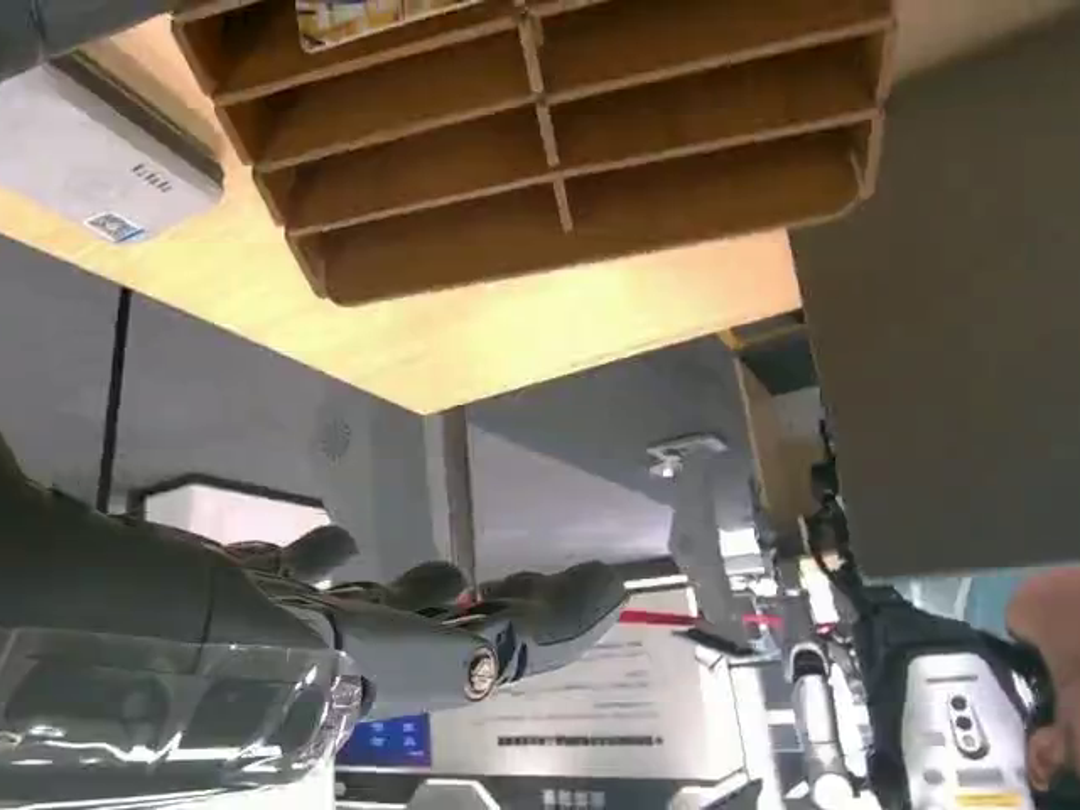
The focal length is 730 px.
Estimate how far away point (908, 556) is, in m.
0.286
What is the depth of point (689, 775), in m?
6.664
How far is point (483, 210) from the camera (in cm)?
29.0
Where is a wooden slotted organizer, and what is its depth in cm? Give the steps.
Location: (525, 135)
Edges: (238, 151), (878, 151)
Size in pixels = 878 − 238 = 640 px
Physical size ≈ 21.2 cm
Distance from the camera = focal length × physical size ÷ size in pixels = 730 × 21.2 ÷ 640 = 24.2 cm
